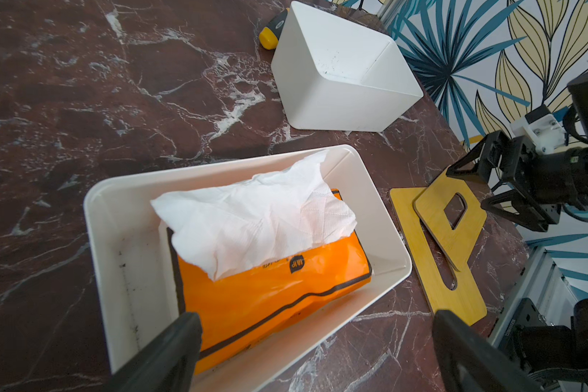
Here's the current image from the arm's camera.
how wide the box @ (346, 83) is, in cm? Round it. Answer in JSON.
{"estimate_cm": 23}
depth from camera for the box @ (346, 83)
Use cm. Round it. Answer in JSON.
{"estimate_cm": 30}
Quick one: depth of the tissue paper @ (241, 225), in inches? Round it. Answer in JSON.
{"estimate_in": 6}
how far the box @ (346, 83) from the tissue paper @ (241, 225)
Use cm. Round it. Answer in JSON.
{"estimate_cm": 21}
